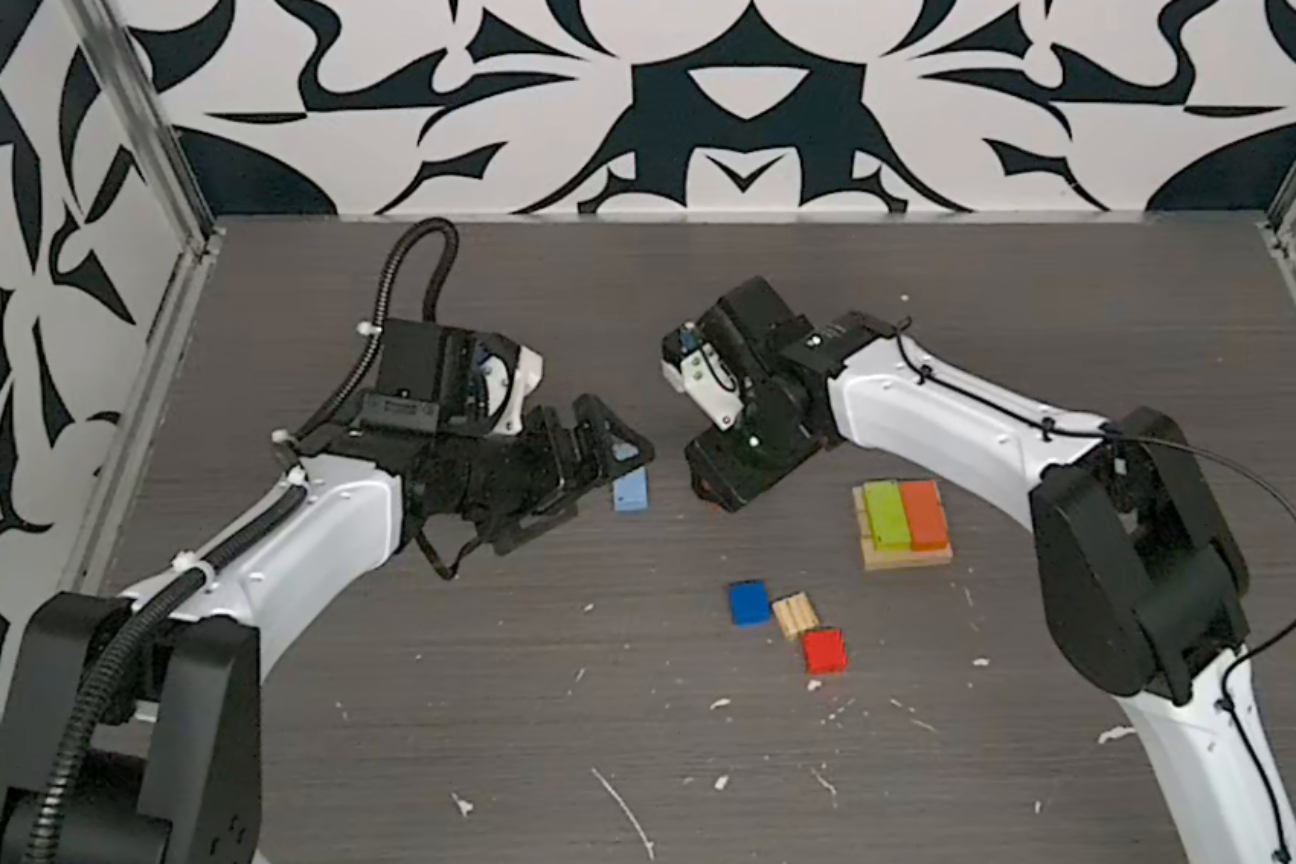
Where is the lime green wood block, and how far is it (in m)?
(883, 499), 0.992 m
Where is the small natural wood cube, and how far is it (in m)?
(796, 613), 0.935 m
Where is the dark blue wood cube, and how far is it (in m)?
(750, 604), 0.943 m
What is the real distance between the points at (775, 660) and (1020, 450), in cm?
38.0
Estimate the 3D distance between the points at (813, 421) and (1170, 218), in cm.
69.1
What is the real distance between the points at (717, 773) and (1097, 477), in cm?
40.5
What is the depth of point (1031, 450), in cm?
62.0
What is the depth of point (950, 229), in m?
1.268
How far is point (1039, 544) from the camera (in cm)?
60.0
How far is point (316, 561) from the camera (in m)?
0.577
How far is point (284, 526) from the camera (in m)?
0.570
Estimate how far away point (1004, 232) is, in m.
1.248
